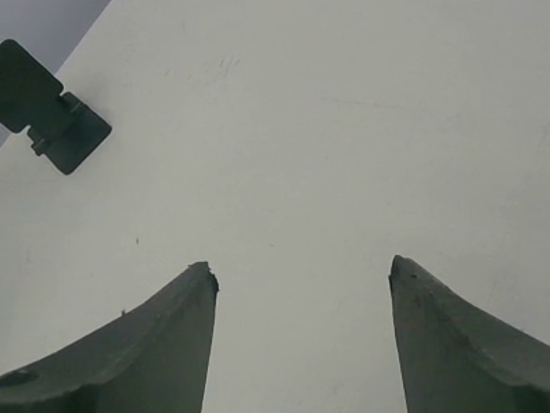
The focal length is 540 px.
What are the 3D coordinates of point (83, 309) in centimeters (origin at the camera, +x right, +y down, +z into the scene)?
(-16.2, 8.8, 46.8)

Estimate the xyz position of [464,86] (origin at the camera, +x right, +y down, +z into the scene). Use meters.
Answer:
(0.147, -0.093, 0.411)

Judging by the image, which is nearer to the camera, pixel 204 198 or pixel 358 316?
pixel 358 316

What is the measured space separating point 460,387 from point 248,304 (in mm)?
321

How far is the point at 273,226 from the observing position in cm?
42.3

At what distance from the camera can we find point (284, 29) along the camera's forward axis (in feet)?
1.789

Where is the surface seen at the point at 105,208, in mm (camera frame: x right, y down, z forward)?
(-160, 2, 523)

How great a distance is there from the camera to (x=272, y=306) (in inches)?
15.25

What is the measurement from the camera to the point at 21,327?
19.30 inches

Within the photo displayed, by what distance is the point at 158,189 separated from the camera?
0.505 m

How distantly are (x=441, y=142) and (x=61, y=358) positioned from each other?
0.353 metres

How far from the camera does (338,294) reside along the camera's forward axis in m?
0.369

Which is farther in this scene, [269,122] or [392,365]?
[269,122]

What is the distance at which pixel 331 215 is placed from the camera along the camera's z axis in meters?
0.405

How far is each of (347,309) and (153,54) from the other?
40.6 cm

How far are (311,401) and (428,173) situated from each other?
0.177m

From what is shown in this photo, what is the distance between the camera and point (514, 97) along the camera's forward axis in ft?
1.267

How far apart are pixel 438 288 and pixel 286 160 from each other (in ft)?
1.127

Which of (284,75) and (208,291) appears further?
(284,75)

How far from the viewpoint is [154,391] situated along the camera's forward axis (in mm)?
92

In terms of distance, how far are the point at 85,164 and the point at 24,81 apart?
9.8cm

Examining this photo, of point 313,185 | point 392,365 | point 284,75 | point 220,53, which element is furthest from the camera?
point 220,53

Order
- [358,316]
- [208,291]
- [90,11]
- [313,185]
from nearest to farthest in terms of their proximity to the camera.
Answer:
[208,291]
[358,316]
[313,185]
[90,11]
